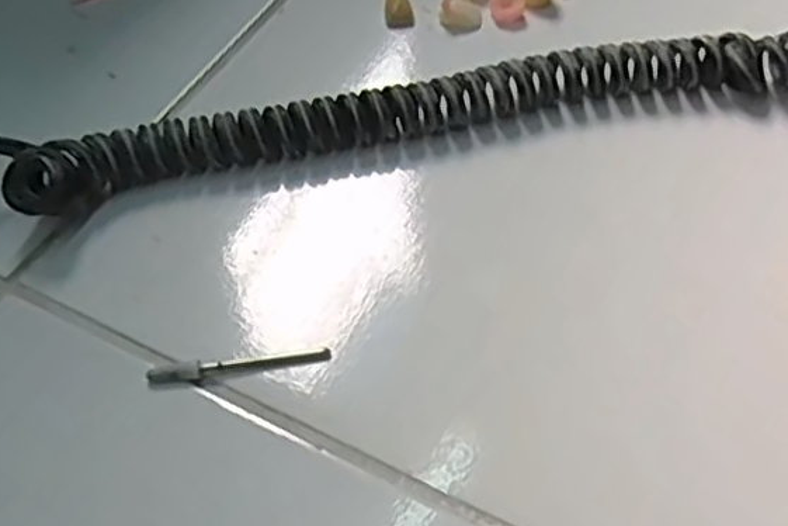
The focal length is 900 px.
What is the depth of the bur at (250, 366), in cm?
22.6
